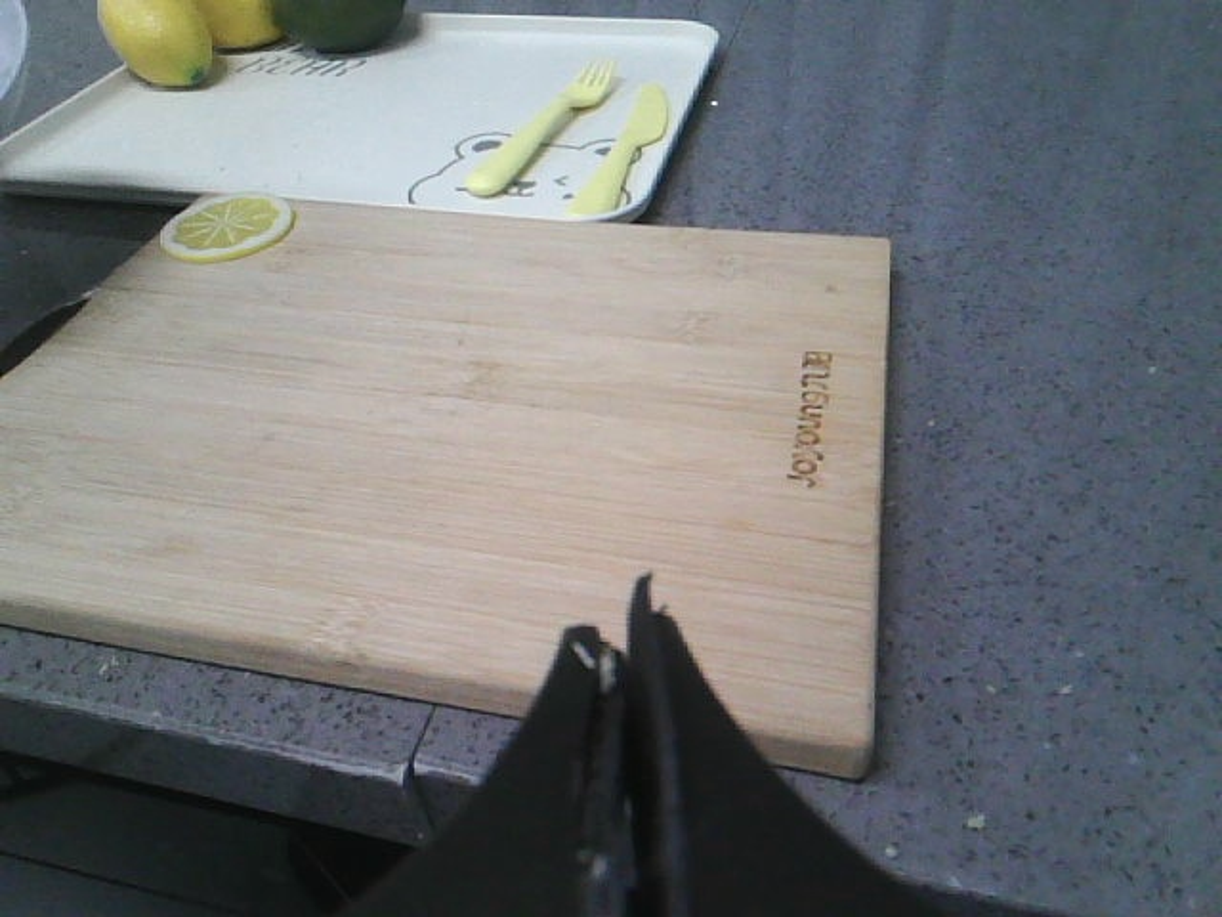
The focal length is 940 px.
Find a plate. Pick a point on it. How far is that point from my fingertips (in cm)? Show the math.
Where the fingertips would meet: at (628, 694), depth ≈ 11.7 cm
Plate: at (388, 128), depth ≈ 54.5 cm
Forward = object depth - fingertip depth = 54.5 - 11.7 = 42.8 cm
Right of the fingertips ≈ -12.8 cm
Down from the fingertips ≈ -20.9 cm
Distance = √(forward² + right² + down²) = √(42.8² + (-12.8)² + (-20.9)²) = 49.3 cm
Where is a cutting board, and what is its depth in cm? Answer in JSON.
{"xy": [392, 447], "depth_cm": 31.6}
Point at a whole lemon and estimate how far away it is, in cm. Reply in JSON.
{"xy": [159, 37], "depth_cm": 57.7}
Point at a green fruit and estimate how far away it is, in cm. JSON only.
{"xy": [333, 29], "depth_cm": 61.3}
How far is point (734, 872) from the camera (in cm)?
6.5
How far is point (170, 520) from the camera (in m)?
0.297
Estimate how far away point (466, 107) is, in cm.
56.0
